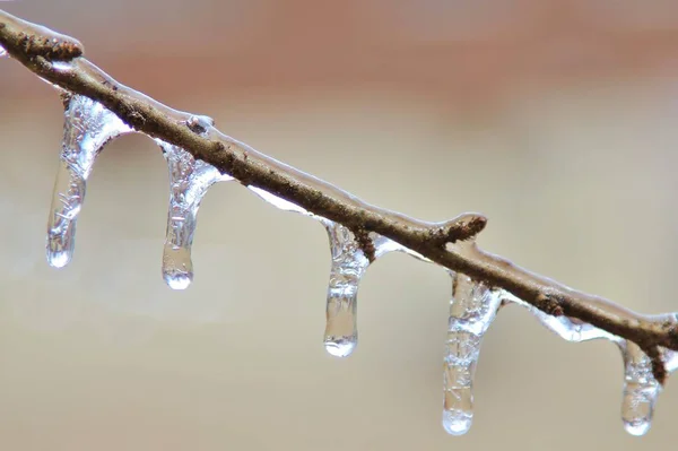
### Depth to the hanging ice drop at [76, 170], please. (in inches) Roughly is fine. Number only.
7

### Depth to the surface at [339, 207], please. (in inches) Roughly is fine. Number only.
6

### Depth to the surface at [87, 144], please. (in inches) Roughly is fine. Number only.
6

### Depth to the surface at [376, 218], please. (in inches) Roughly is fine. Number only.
6

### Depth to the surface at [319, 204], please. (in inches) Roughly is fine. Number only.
6

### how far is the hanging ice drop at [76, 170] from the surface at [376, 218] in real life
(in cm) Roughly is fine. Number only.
5

